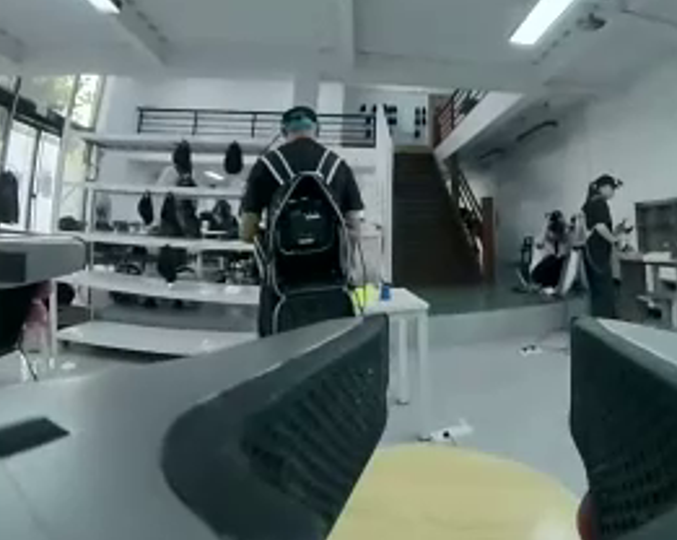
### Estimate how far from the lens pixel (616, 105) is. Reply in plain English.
Pixel (616, 105) has a depth from the camera of 337 cm.

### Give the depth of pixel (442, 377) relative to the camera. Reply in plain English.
The range from the camera to pixel (442, 377) is 295 cm.

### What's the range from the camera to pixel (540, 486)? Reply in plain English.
From where the picture was taken, pixel (540, 486) is about 61 cm away.

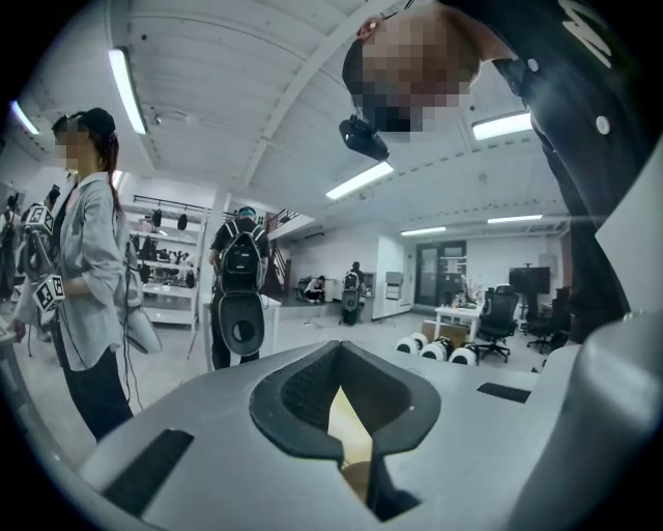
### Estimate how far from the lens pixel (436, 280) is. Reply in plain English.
Pixel (436, 280) has a depth from the camera of 474 cm.

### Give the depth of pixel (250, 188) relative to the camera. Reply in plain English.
The range from the camera to pixel (250, 188) is 285 cm.

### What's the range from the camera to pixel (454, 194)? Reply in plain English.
From where the picture was taken, pixel (454, 194) is about 250 cm away.

